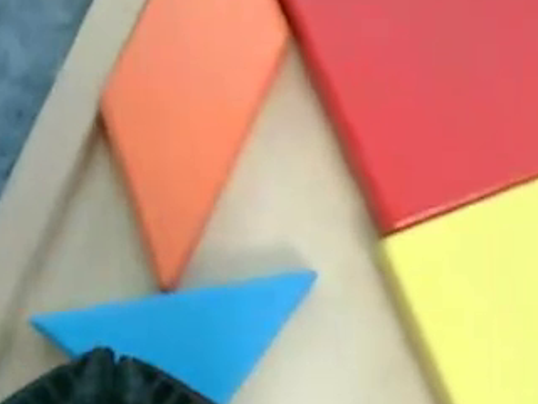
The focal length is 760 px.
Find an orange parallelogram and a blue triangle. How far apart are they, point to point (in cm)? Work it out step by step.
Orange parallelogram: at (192, 81), depth ~ 12.9 cm
Blue triangle: at (189, 322), depth ~ 12.3 cm
Offset in the image plane ~ 4.0 cm
Depth offset = 12.9 - 12.3 = 0.6 cm
Straight-line distance = sqrt(offset in the image plane**2 + depth offset**2) = sqrt(4.0**2 + 0.6**2) = 4.0 cm
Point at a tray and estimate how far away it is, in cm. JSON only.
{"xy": [63, 145], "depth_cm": 13.2}
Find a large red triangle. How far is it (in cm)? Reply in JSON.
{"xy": [466, 44], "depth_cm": 12.2}
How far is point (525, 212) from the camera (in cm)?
11.8
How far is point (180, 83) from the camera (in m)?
0.129
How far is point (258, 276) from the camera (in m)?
0.129
